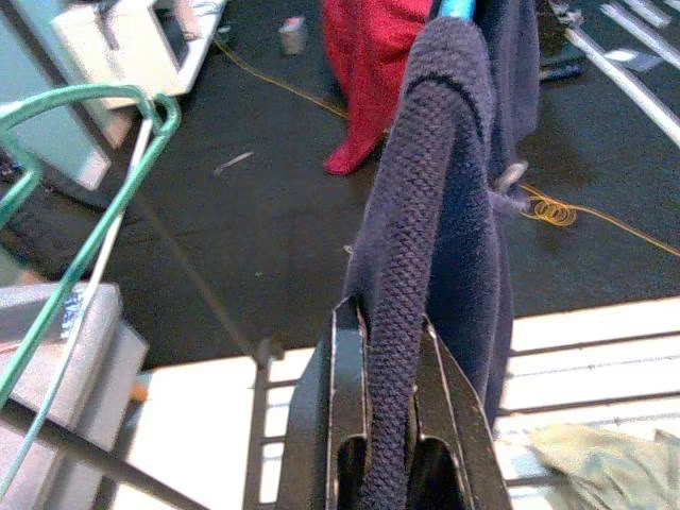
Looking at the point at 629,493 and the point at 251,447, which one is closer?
the point at 629,493

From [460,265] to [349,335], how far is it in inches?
1.38

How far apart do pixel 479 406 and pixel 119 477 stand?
1.592ft

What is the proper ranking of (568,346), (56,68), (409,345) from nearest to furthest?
1. (409,345)
2. (56,68)
3. (568,346)

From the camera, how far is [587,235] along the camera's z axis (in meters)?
1.055

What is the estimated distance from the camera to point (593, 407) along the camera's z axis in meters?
0.799

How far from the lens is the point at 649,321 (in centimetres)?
88.5

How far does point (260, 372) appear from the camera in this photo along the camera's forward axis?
0.961 meters

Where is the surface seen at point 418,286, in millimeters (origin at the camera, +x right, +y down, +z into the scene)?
(12, 5, 70)

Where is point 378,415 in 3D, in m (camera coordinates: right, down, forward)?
(0.005, 0.026, 0.068)

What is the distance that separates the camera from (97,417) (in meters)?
0.758

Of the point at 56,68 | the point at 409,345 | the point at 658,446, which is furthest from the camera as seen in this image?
the point at 658,446

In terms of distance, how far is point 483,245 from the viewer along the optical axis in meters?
0.096

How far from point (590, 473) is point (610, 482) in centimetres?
2.7

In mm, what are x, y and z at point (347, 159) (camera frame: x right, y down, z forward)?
(10, -301, 1374)

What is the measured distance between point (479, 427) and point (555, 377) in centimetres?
90.4

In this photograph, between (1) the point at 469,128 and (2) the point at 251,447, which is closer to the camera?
(1) the point at 469,128

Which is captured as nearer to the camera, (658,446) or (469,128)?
(469,128)

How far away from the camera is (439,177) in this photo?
70mm

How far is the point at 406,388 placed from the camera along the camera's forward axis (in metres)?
0.069

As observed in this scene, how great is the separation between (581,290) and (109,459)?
0.943m

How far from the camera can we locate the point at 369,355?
0.242 feet

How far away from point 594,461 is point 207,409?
28.99 inches
